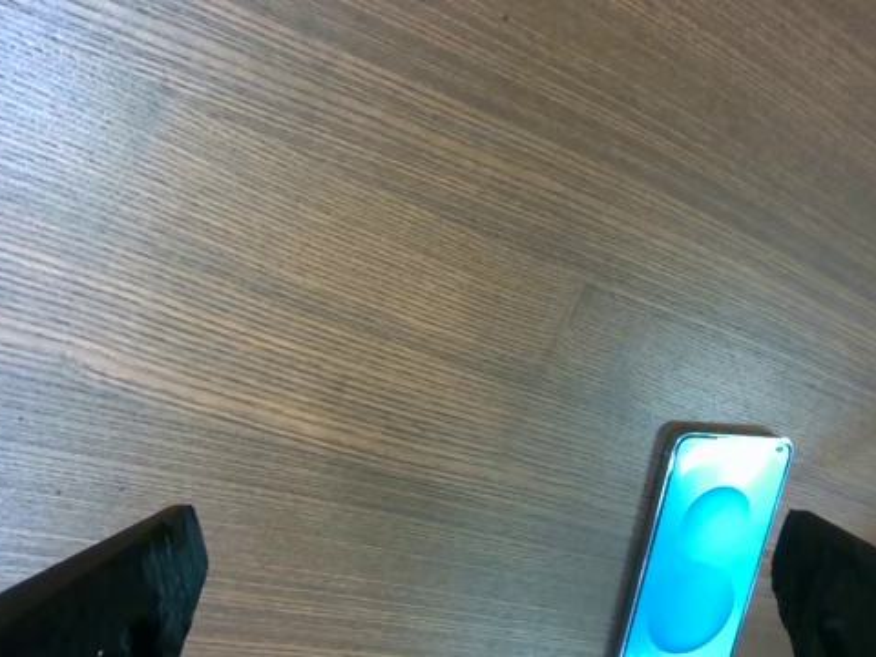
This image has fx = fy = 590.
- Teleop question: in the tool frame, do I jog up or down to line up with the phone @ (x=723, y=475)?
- down
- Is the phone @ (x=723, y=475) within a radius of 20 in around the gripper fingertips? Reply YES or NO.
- YES
